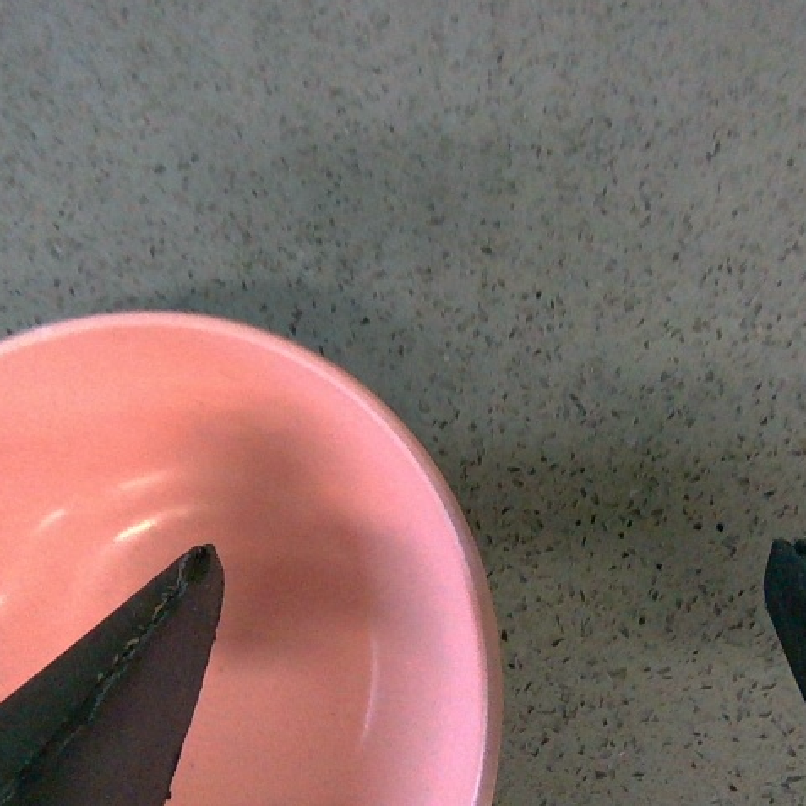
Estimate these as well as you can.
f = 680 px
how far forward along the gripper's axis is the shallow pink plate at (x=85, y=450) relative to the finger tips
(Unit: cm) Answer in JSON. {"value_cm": 5.1}
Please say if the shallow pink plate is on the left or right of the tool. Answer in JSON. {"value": "left"}
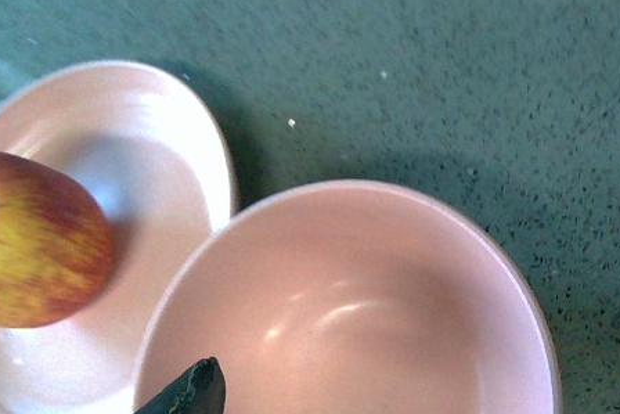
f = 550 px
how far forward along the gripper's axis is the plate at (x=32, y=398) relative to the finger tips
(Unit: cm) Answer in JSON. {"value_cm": 10.9}
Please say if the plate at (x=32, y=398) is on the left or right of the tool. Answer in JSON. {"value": "left"}
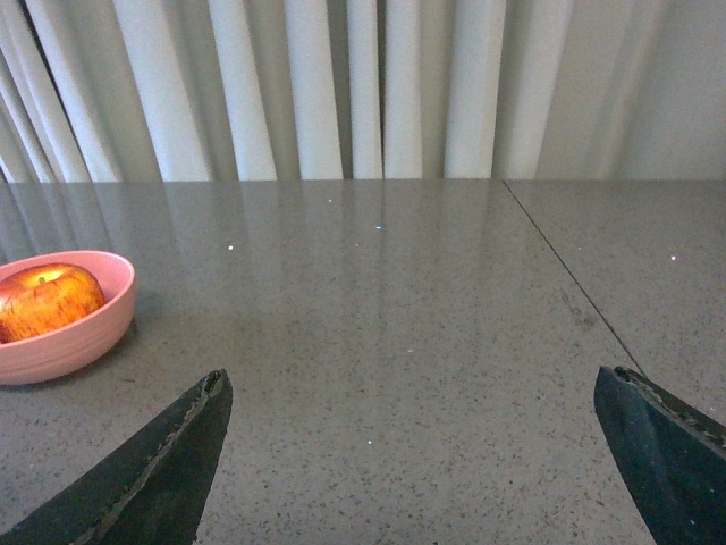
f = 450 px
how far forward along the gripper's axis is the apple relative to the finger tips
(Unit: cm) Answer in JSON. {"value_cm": 18.5}
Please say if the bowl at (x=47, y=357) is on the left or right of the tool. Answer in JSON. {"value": "left"}
